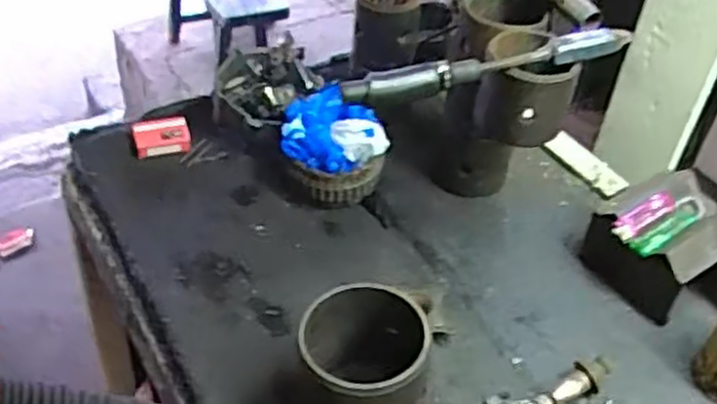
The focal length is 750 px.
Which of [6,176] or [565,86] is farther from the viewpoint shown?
[6,176]

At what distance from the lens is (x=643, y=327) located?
0.770 meters

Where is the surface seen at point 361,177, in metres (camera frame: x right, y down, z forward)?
(0.004, -0.028, 0.864)

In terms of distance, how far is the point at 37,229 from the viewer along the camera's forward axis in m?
2.066

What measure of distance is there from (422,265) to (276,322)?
0.176m

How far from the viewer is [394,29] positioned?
3.048 ft

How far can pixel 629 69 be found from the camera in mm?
1043

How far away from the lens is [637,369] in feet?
2.395

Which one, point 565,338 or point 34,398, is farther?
point 565,338

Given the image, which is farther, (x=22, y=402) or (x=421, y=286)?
(x=421, y=286)

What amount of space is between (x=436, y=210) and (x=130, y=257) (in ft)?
1.180

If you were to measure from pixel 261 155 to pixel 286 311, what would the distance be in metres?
0.256

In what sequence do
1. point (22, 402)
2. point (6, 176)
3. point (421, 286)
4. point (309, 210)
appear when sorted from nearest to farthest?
point (22, 402) < point (421, 286) < point (309, 210) < point (6, 176)

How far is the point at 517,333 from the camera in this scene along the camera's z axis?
30.23 inches

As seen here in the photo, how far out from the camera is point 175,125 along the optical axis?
37.80 inches

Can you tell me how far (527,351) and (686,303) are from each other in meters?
0.201

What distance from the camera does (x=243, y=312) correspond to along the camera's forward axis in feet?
2.568

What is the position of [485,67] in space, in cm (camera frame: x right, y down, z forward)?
(11.6, -12.2, 69.2)

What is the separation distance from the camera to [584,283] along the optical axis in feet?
2.670

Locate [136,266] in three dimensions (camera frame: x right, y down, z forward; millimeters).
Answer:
(-242, 71, 825)

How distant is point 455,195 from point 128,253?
15.33 inches

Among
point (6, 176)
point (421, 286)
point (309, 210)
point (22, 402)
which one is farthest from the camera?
point (6, 176)

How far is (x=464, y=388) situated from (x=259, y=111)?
411 millimetres
